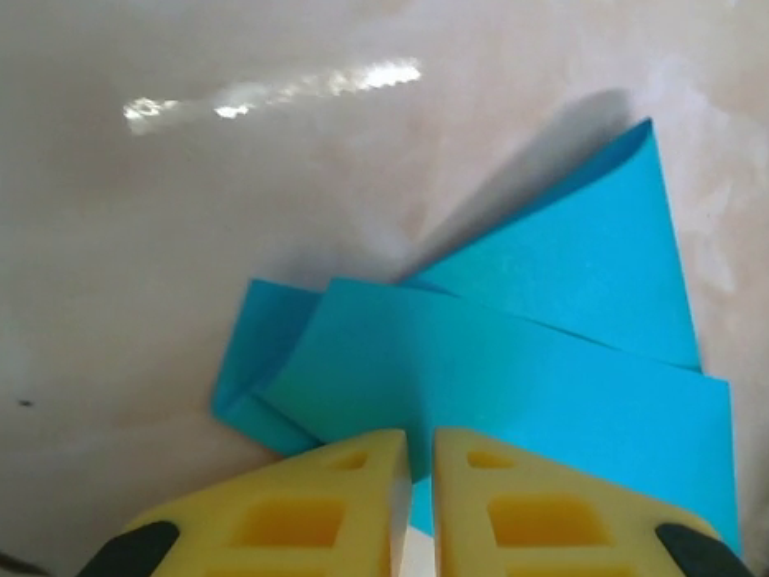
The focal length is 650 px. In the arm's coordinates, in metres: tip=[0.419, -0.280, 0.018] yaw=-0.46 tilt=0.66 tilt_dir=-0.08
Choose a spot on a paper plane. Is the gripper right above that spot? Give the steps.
Paper plane: pixel (554, 363)
Spot straight below the gripper: (416, 456)
Offset right in the image ≈ 0.024 m
Offset up in the image ≈ 0.010 m
Image right, in the arm's axes = (cos(yaw), sin(yaw)) = (cos(-0.46), sin(-0.46)) = (0.896, -0.444)
Image up, in the arm's axes = (-sin(yaw), cos(yaw)) = (0.444, 0.896)
Move = offset right × image right + offset up × image up = 0.024 × (0.896, -0.444) + 0.010 × (0.444, 0.896) = (0.026, -0.002) m
Goal = tip + move = (0.419, -0.280) + (0.026, -0.002) = (0.445, -0.282) m
Distance to move = √(0.026² + (-0.002)²) = 0.026 m
Lined up (within 0.02 m)? 0.026 ≥ 0.02, so no
